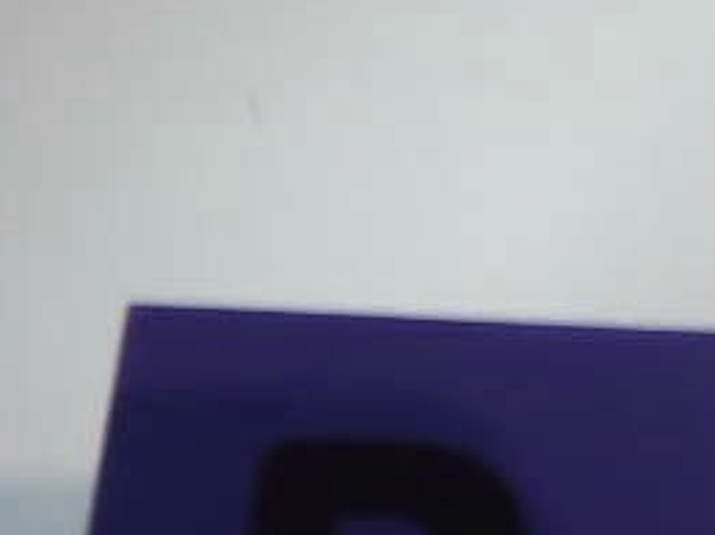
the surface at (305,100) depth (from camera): 218 mm
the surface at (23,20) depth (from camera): 229 mm
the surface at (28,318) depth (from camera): 212 mm
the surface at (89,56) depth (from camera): 225 mm
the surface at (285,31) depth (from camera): 223 mm
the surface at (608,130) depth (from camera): 210 mm
